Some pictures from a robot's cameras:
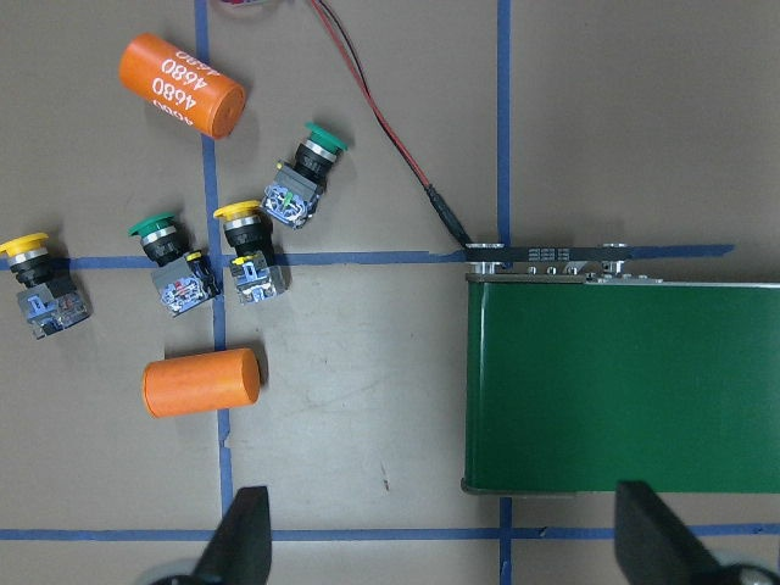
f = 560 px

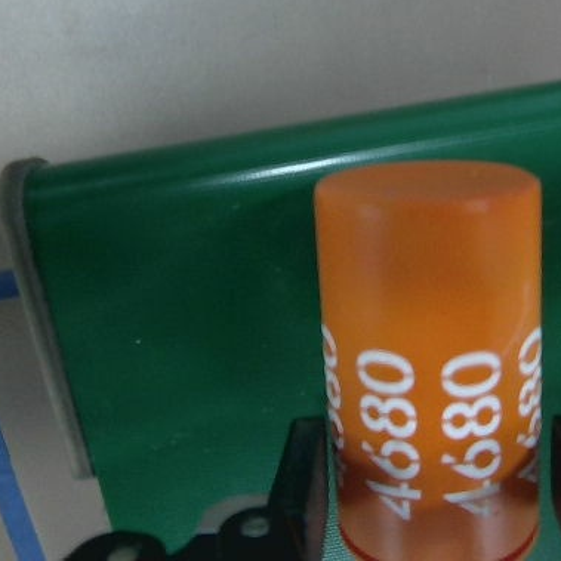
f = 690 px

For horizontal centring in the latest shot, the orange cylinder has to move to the left.
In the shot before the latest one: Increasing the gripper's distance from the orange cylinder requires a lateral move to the right.
